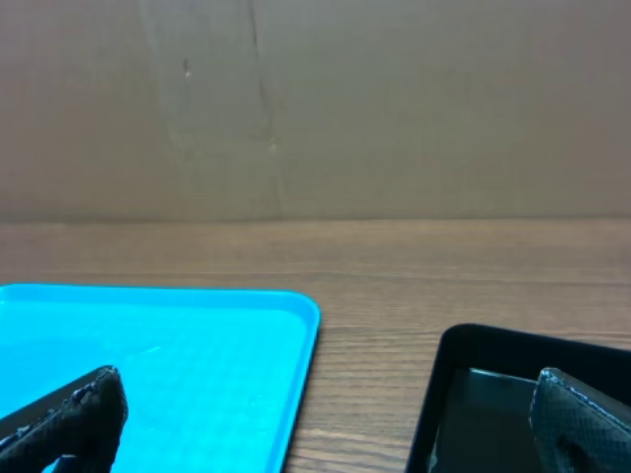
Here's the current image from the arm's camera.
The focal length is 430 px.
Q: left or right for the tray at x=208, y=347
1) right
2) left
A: 2
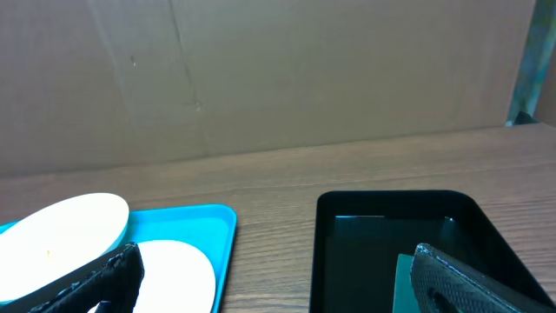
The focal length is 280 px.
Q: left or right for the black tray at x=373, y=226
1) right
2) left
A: 1
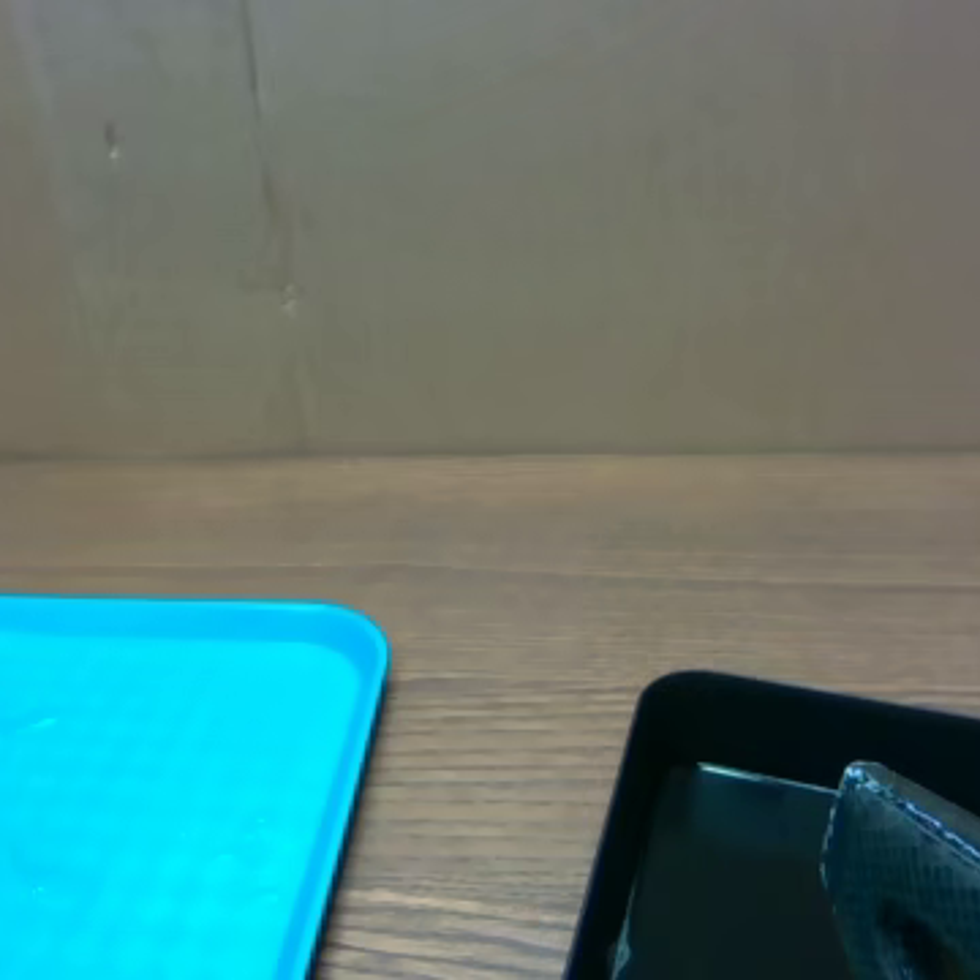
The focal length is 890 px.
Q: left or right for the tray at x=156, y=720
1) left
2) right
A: 1
